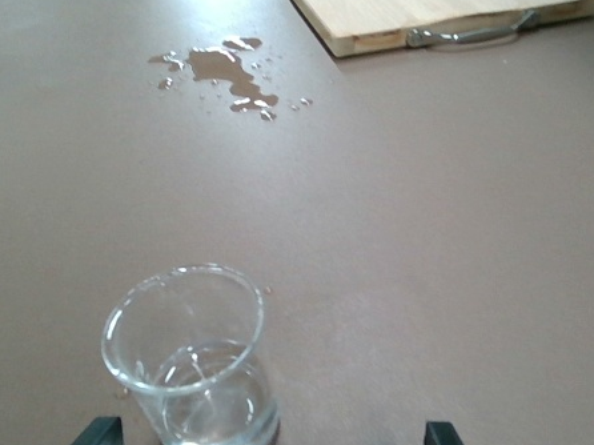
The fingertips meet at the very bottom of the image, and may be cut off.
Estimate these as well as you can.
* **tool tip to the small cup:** 2.6 inches
